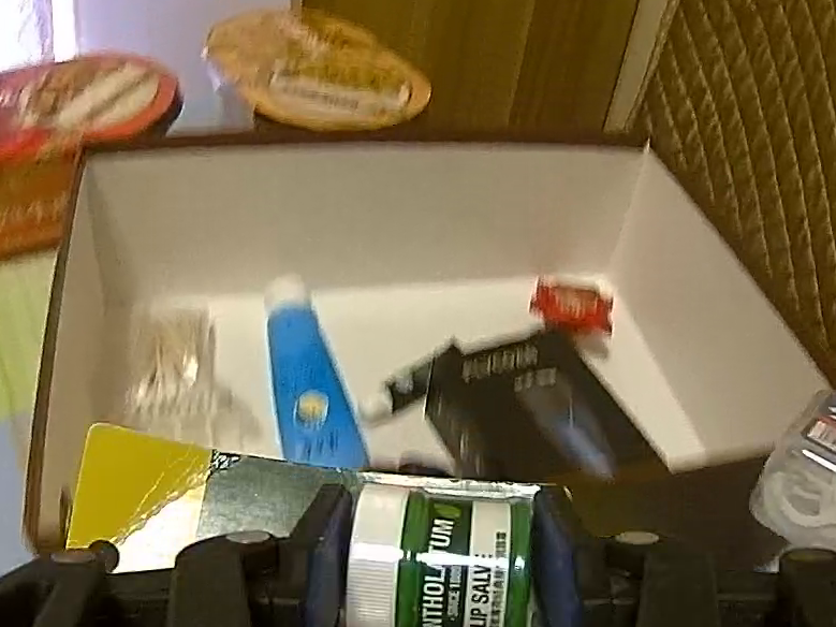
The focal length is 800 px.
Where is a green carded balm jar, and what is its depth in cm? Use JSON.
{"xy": [440, 577], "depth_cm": 12.3}
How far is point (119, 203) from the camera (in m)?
0.402
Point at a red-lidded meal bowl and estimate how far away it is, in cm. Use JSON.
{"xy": [5, 136], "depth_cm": 41.3}
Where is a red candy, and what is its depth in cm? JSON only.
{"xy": [566, 306], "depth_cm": 46.1}
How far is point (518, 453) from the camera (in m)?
0.358
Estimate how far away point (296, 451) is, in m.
0.378
